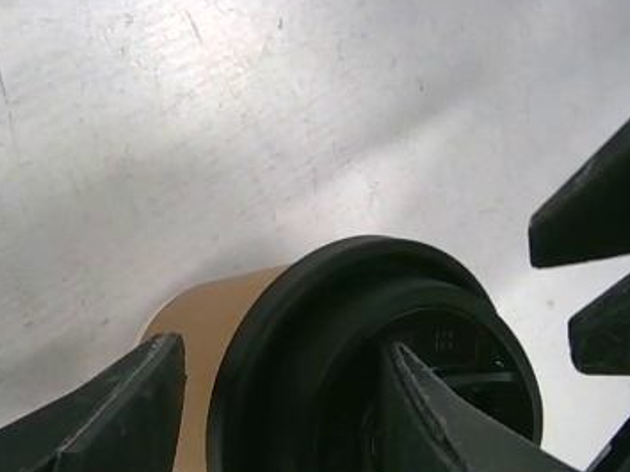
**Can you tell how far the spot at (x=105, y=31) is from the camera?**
22 centimeters

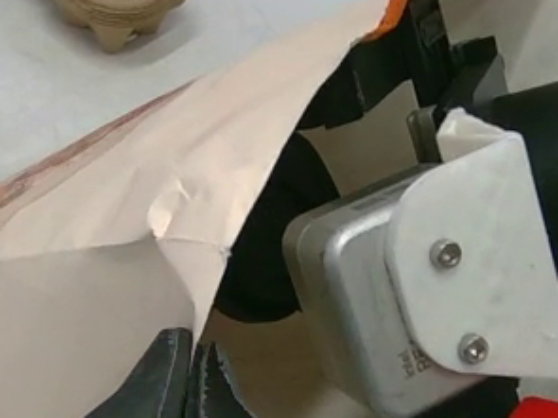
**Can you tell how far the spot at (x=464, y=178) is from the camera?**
14 centimeters

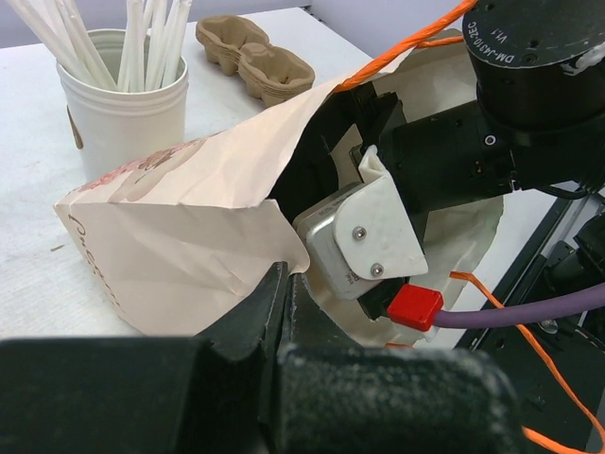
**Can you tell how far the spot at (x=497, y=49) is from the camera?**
13 centimeters

